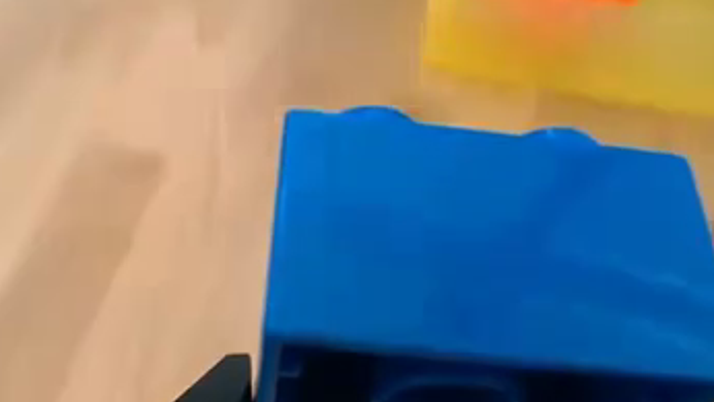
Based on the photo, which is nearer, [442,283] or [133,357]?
[442,283]

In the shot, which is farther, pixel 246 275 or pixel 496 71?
pixel 496 71

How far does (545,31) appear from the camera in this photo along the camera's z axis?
1.193 feet

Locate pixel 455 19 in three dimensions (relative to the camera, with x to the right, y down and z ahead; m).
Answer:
(0.050, -0.094, 0.366)

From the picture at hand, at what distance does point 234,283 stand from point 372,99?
0.452 feet

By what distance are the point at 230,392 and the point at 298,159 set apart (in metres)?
0.040

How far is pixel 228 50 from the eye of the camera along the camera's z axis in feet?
1.291

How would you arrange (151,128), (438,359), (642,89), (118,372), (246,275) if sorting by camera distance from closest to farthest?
(438,359), (118,372), (246,275), (151,128), (642,89)

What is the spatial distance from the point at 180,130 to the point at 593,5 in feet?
0.708

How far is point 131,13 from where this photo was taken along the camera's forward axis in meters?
0.404

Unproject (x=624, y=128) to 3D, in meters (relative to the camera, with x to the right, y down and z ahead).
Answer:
(0.146, -0.039, 0.389)

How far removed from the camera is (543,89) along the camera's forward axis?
0.398m

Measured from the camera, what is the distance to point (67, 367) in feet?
0.885

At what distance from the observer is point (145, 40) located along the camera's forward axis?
0.392 meters

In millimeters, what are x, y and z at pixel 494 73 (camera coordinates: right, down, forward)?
(76, -71, 393)

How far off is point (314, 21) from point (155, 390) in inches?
9.63

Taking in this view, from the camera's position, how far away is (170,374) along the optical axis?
0.274 m

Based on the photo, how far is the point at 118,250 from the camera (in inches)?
12.08

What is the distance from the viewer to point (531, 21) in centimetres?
35.9

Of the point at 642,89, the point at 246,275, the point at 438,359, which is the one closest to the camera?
the point at 438,359

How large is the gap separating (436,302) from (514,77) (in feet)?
1.184

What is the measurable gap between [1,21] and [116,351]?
0.231 meters

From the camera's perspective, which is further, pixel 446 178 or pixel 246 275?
pixel 246 275
